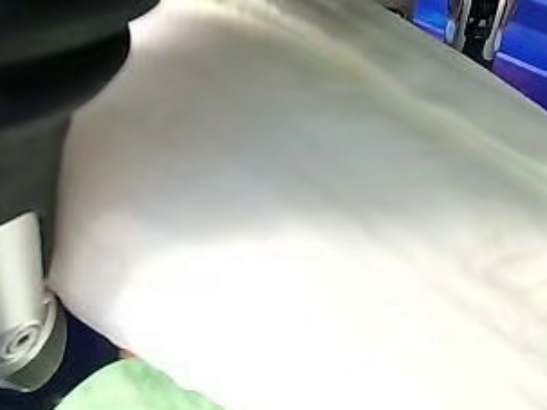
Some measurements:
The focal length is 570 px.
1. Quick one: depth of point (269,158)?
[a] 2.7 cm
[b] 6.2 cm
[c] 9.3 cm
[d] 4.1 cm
[c]
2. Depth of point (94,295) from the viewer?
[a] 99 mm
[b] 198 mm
[a]
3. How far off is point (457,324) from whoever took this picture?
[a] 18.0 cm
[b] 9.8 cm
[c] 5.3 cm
[b]
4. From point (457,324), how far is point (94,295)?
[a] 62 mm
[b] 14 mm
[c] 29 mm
[a]
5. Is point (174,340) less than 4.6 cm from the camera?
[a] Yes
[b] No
[b]
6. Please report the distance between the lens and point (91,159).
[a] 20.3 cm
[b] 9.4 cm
[b]
